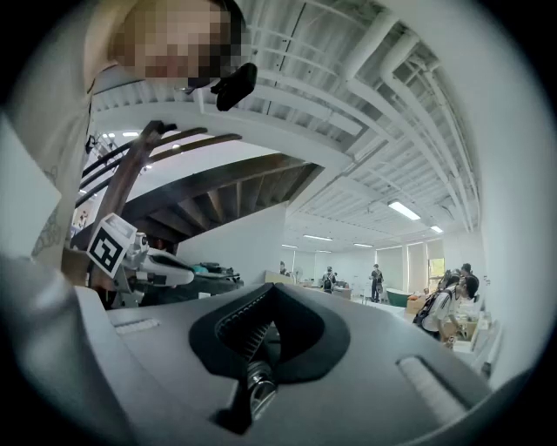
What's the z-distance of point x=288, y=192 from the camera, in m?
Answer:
Approx. 2.375 m.
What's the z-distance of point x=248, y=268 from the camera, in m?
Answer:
Approx. 2.092 m.
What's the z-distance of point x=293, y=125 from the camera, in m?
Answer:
Approx. 1.096 m.
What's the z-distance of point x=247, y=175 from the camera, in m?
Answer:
Approx. 1.097 m.
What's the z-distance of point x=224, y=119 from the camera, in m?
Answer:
Approx. 0.931 m.
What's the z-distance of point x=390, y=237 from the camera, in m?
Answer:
Approx. 3.829 m.
